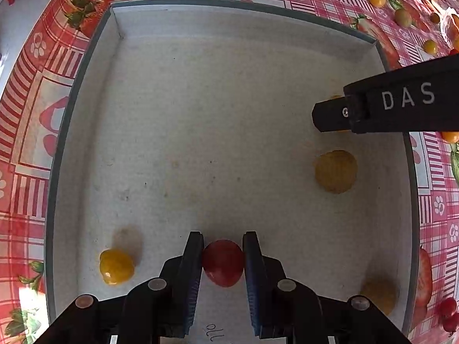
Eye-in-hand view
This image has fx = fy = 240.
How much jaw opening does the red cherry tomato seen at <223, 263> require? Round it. 2 centimetres
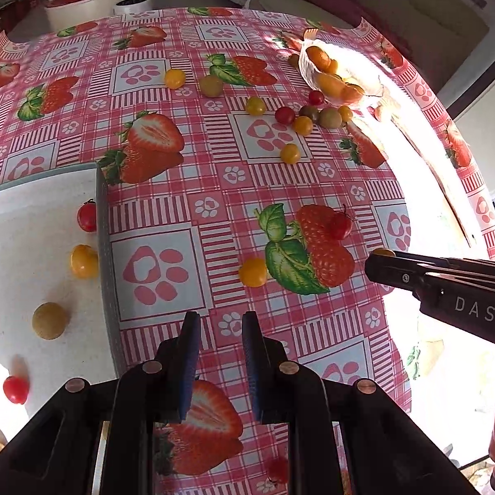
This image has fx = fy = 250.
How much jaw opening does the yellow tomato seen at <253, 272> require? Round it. 2 centimetres
